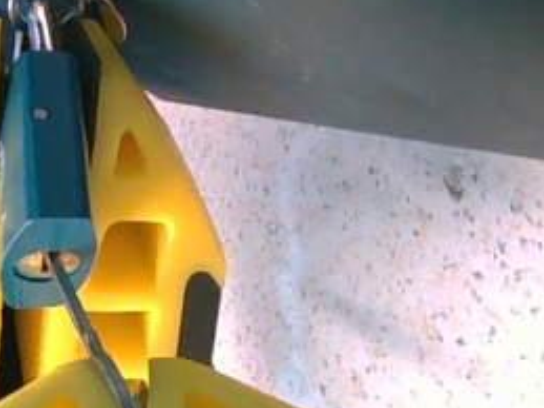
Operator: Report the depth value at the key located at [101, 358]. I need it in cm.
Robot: 9.0 cm from the camera.
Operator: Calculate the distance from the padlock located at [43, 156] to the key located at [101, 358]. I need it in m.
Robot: Roughly 0.023 m in a straight line.
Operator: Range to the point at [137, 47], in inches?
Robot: About 4.8 in.
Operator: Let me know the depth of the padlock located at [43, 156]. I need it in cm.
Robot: Maybe 9.2 cm.
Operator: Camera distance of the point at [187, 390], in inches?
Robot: About 3.4 in from the camera.
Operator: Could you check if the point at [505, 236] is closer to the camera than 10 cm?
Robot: No
